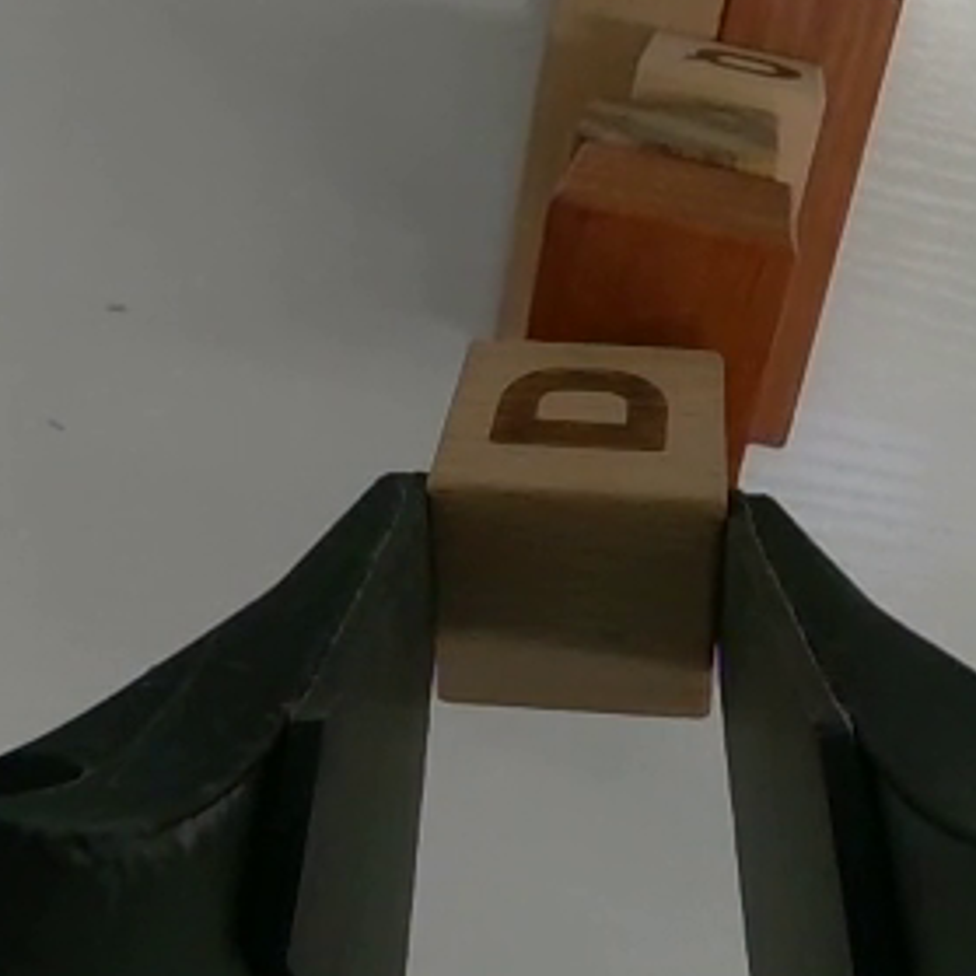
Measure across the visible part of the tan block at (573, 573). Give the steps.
Physical size ≈ 4.1 cm
Opposite edges: (565, 709), (587, 349)
Apparent size = √((587 − 565)² + (709 − 349)²) = 361 px
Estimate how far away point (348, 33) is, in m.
0.264
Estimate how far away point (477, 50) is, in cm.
26.2
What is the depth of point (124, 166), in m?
0.280
